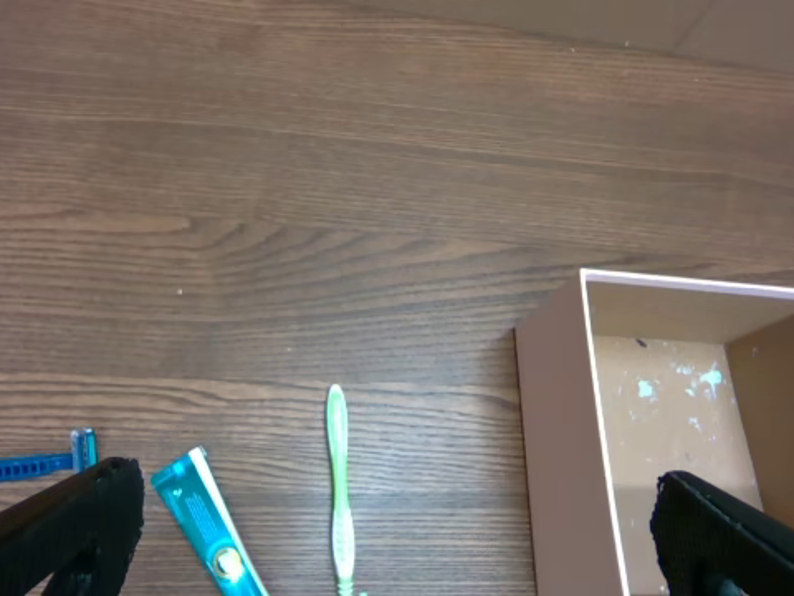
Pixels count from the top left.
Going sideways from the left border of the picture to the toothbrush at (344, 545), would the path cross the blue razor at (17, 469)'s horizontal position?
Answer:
Yes
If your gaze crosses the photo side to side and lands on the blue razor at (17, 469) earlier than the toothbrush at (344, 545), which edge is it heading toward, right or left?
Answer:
Right
